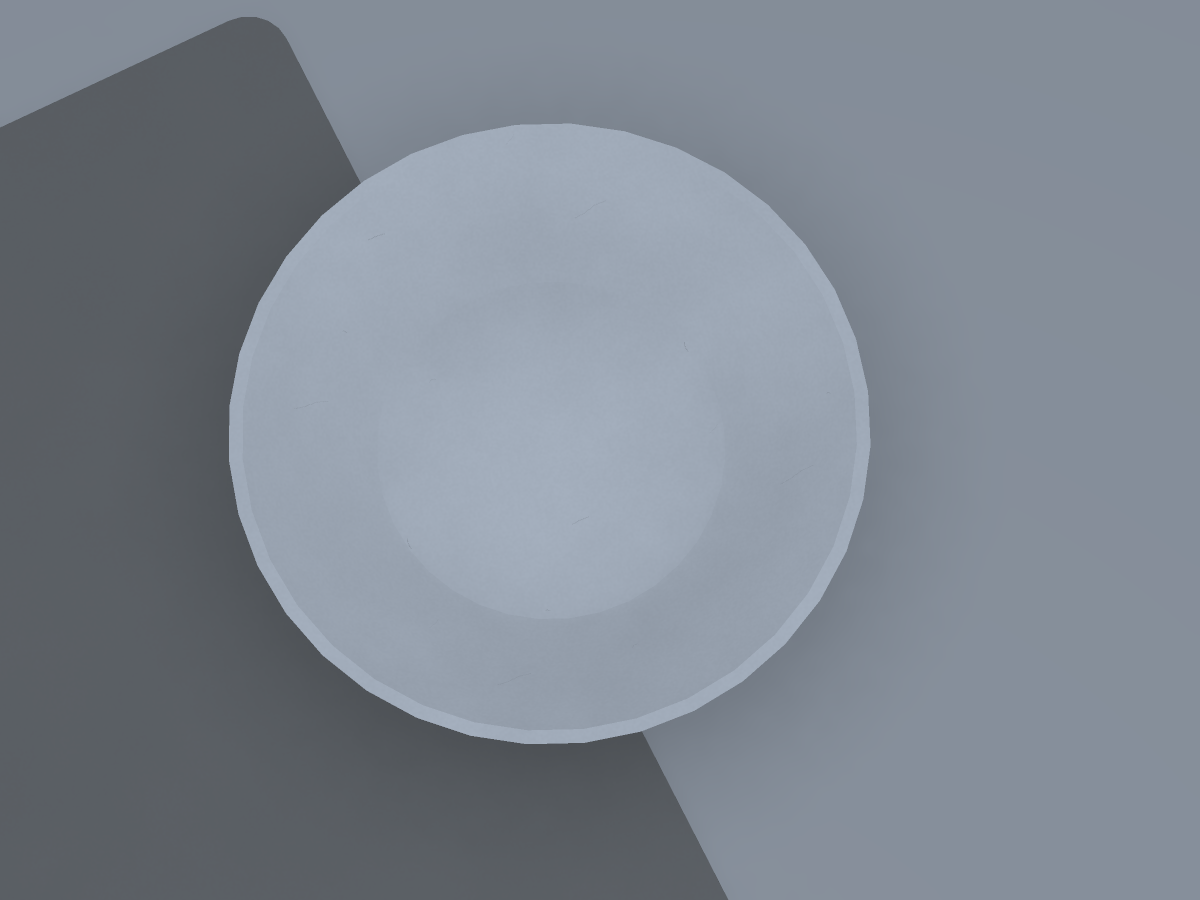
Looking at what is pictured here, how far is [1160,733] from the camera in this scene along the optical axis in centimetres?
69.3

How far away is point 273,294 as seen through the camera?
69.4 cm

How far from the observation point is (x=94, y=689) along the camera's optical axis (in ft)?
2.29

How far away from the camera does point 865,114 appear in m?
0.73

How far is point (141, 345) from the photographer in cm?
71.6

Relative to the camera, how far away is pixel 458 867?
2.252ft

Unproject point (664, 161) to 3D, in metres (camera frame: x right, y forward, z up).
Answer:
(0.014, 0.702, 0.065)

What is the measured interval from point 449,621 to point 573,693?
0.03m

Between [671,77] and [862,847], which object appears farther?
[671,77]

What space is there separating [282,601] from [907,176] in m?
0.18

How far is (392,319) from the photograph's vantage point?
709 mm

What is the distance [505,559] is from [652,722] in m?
0.06

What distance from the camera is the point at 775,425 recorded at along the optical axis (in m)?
0.70

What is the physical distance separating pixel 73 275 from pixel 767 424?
163 mm

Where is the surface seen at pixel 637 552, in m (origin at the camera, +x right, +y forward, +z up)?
(0.008, 0.700, -0.023)
